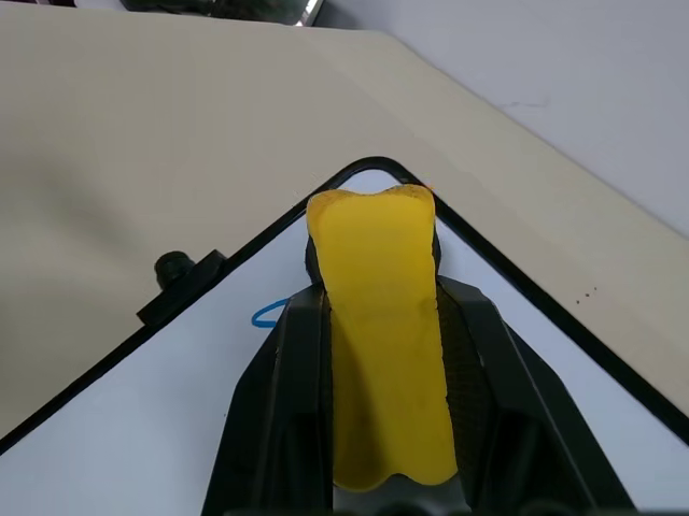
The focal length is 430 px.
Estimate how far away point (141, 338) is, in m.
0.132
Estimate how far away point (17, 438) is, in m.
0.126
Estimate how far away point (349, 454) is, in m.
0.088
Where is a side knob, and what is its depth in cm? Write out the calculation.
Pixel: (178, 269)
Opposite edges: (156, 278), (186, 256)
Apparent size = √((186 - 156)² + (278 - 256)²) = 37 px
Physical size ≈ 1.2 cm
Distance from the camera = focal length × physical size / apparent size = 430 × 1.2 / 37 = 13.9 cm
